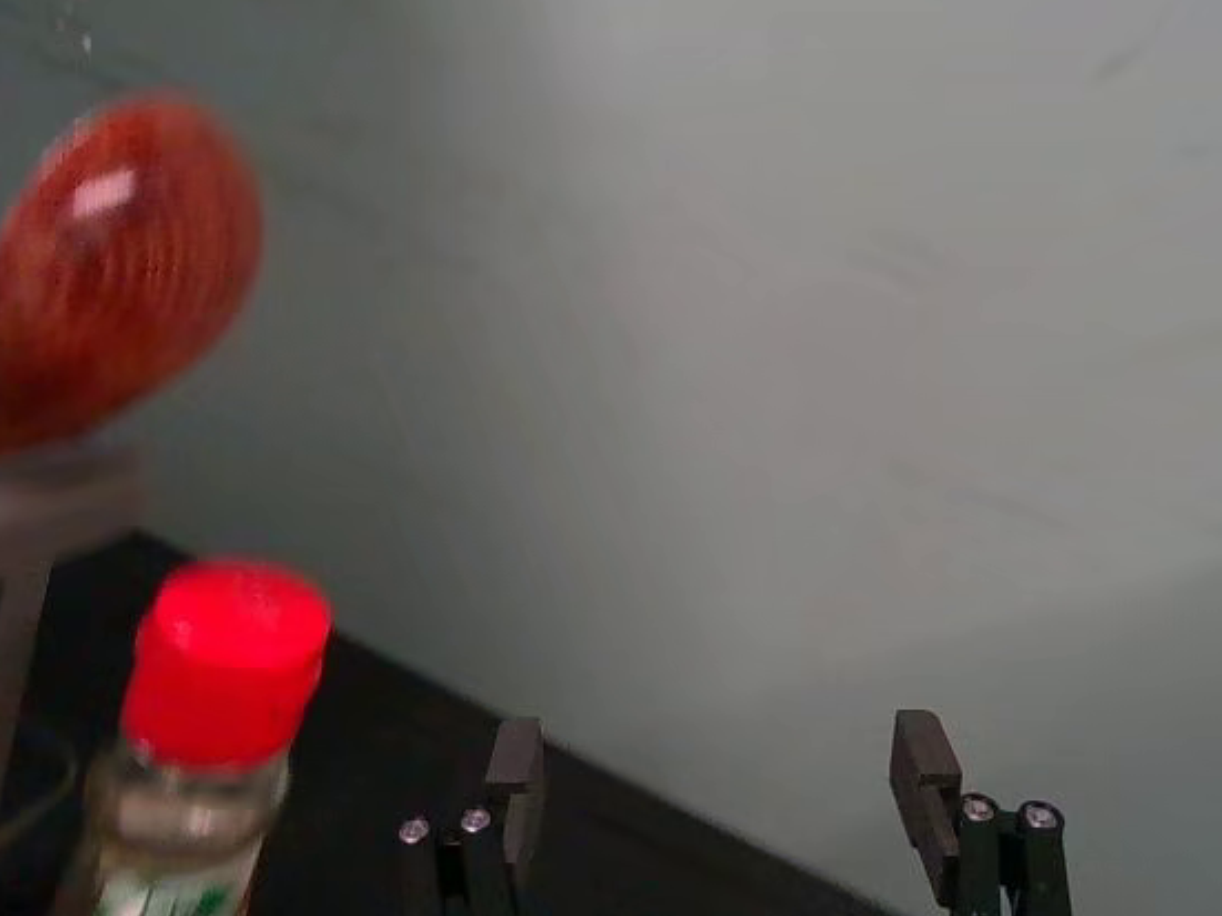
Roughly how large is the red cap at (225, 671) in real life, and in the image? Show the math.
Physical size ≈ 3.6 cm
Opposite edges: (207, 763), (246, 565)
Size in the image = √((246 − 207)² + (763 − 565)²) = 202 px
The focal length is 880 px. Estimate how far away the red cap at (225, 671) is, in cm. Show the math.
Depth = focal length × physical size / size in the image = 880 × 3.6 / 202 = 15.7 cm
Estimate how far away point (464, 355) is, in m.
0.710
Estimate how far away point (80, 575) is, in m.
0.386
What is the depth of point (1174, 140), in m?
0.583
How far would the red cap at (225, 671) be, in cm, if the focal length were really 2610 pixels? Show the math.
Depth = focal length × physical size / size in the image = 2610 × 3.6 / 202 = 46.5 cm
